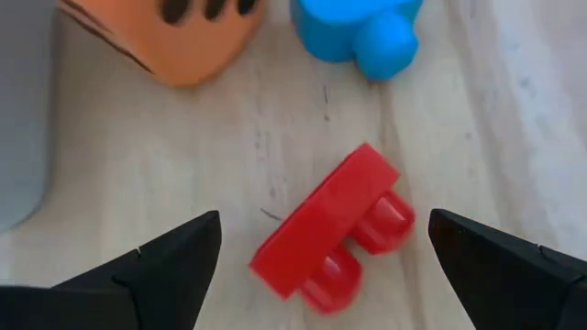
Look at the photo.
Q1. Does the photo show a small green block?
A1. no

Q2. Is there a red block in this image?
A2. yes

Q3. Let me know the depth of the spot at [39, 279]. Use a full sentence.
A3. The estimated depth of the spot at [39, 279] from the camera is 15 cm.

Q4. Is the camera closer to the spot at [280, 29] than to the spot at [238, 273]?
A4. no

